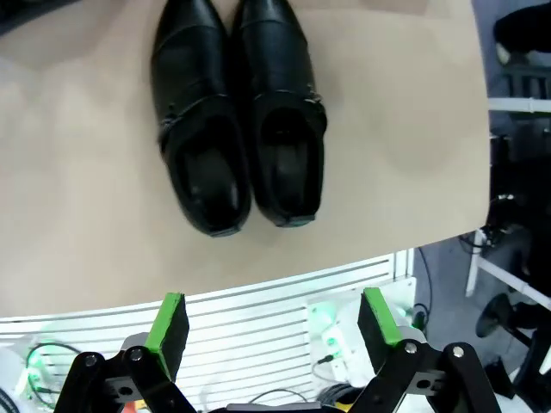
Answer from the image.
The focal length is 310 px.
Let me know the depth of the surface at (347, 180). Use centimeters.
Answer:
In this image, the depth of the surface at (347, 180) is roughly 38.4 centimeters.
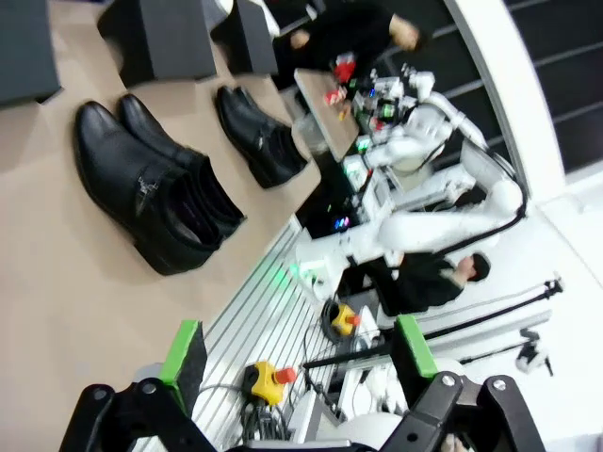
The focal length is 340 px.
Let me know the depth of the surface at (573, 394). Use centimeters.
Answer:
In this image, the depth of the surface at (573, 394) is roughly 169.9 centimeters.
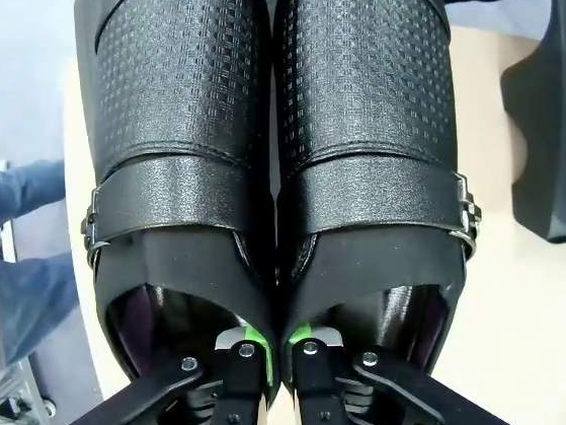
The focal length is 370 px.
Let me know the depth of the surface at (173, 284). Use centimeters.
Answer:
In this image, the depth of the surface at (173, 284) is roughly 10.0 centimeters.
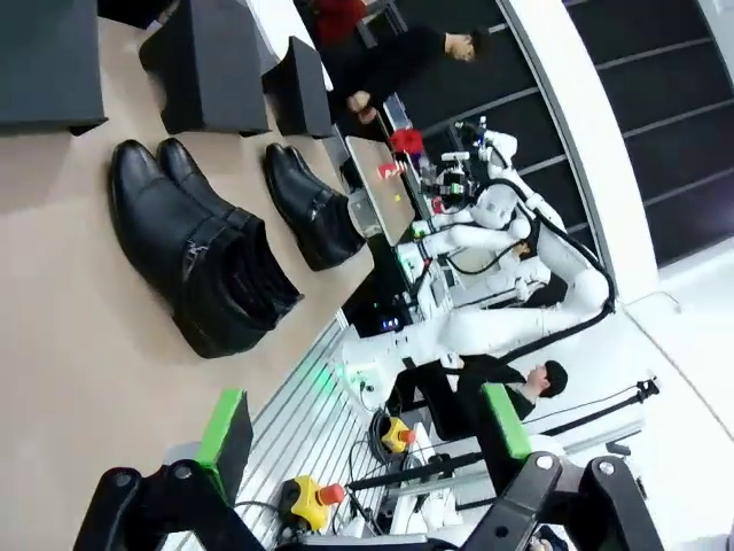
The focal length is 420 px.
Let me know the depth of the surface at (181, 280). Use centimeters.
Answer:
In this image, the depth of the surface at (181, 280) is roughly 39.6 centimeters.
